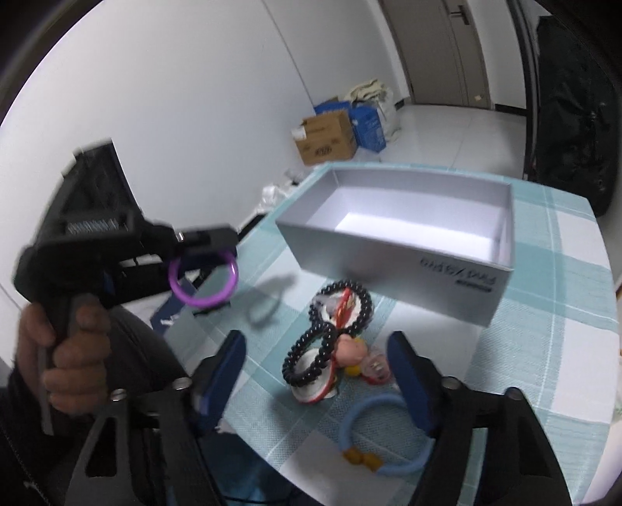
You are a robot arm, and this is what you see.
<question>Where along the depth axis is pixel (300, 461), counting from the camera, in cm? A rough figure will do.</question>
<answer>It's about 11 centimetres away.</answer>
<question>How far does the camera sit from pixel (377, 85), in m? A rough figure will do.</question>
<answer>Looks like 1.02 metres.</answer>
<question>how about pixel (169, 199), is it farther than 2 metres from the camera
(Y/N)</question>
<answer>N</answer>
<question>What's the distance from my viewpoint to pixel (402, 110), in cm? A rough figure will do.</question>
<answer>Around 178 centimetres.</answer>
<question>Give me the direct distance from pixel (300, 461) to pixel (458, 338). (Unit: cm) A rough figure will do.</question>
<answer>Around 12 centimetres, point to point.</answer>
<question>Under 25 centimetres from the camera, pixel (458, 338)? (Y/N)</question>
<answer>Y</answer>
